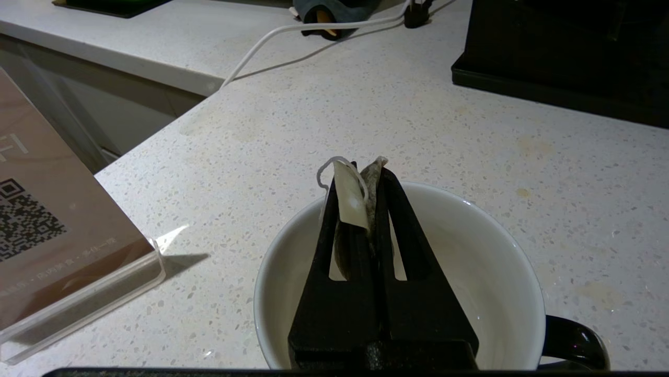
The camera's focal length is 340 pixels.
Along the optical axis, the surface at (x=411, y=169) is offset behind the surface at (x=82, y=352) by 2.9 inches.
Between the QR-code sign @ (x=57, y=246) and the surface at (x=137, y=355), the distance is 3.1 inches.
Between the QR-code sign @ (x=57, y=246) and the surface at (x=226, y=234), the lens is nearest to the QR-code sign @ (x=57, y=246).
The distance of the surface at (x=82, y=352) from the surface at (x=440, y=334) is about 8.8 inches.
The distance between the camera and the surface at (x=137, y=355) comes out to 7.7 inches.
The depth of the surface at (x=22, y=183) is 6.7 inches.
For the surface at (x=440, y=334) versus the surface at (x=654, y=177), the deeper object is the surface at (x=654, y=177).
